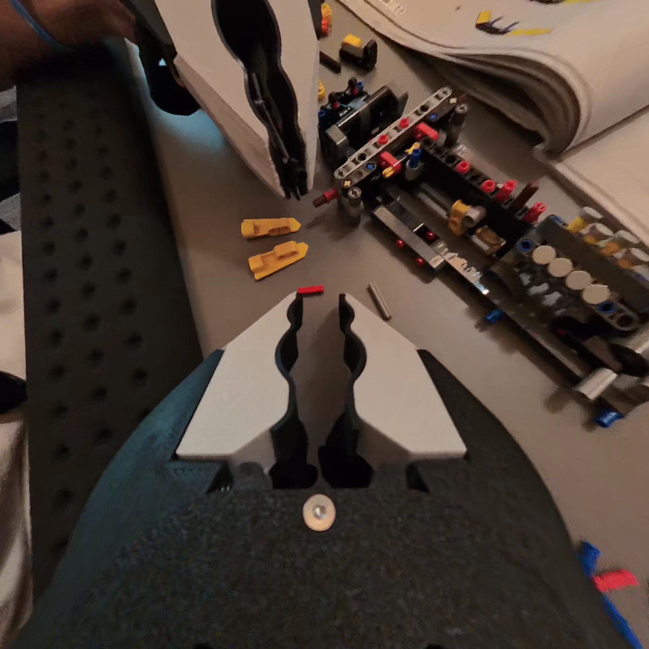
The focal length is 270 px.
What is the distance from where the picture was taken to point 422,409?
7.3cm

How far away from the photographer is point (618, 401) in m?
0.12

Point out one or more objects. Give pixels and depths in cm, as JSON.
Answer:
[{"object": "small red pin", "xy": [310, 289], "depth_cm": 16.3}, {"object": "open instruction book", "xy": [509, 63], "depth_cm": 15.5}]

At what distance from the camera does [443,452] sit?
6.3 cm

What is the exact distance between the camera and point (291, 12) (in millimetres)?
117

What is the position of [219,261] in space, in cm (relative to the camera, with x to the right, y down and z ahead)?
(-7.0, -4.2, 18.2)

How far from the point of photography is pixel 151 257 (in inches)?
6.64

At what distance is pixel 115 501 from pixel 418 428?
0.07 meters

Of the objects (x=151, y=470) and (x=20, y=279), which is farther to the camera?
(x=20, y=279)

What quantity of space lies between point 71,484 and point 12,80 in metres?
0.35

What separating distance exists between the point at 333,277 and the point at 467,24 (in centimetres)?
21.4

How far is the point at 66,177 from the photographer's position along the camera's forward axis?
0.19 m

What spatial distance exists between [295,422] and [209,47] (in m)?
0.15

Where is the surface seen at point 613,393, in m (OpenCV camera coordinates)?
(0.132, 0.032, 0.125)

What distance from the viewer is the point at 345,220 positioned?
0.584 feet

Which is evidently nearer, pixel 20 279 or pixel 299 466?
pixel 299 466

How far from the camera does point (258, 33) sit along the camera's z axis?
0.415 ft
